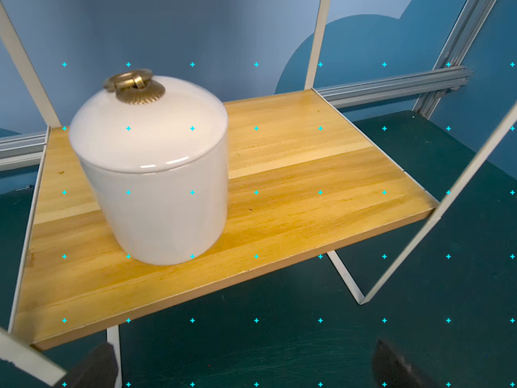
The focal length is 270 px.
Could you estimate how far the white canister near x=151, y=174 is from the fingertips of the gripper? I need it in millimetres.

71 mm

